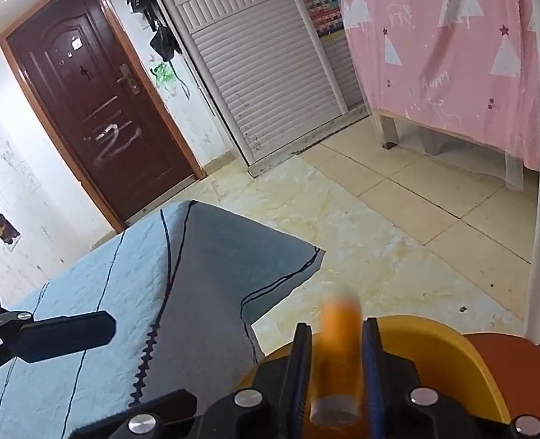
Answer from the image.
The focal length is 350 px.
the depth at the spot at pixel (374, 295) in cm? Roughly is fine. Digits only.
109

Which is farther away in this picture, the spot at pixel (506, 294) or the spot at pixel (465, 120)?
spot at pixel (465, 120)

Give me the range from the camera to the spot at pixel (322, 281). Report lengths in cm. Roughly is fine. Digits only.
126

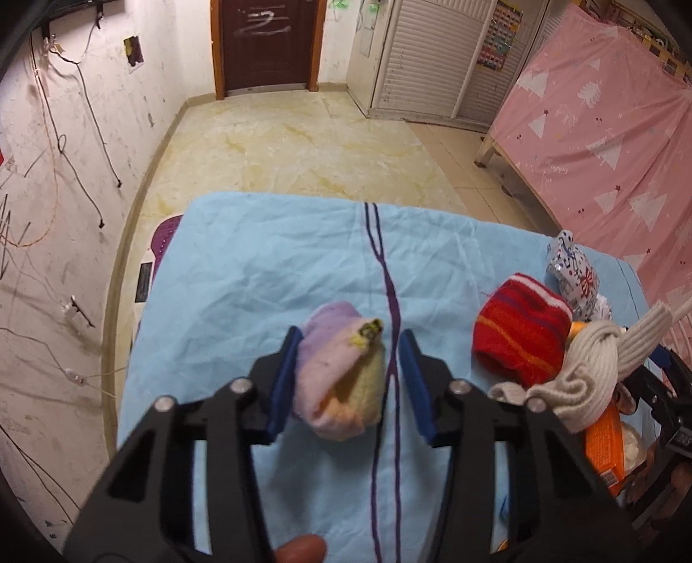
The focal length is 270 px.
the depth at the spot at pixel (289, 230) in cm? Roughly is fine. Digits only.
17

Which is farther away in this picture, the spot at pixel (260, 85) or the spot at pixel (559, 257)?
spot at pixel (260, 85)

Give me the range from the camera to the spot at pixel (283, 317). Report lengths in cm. Roughly is fine. Digits only.
14

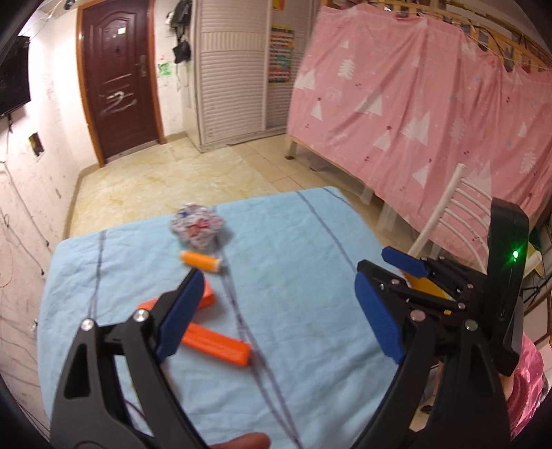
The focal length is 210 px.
the depth at the spot at pixel (153, 332) in cm? Roughly is fine. Digits only.
6

Which is farther away in this picture, the spot at pixel (210, 154) or the spot at pixel (296, 224)?
spot at pixel (210, 154)

Give me the range from the camera to the spot at pixel (295, 211). Report lengths in cm. Roughly is fine. Digits only.
35

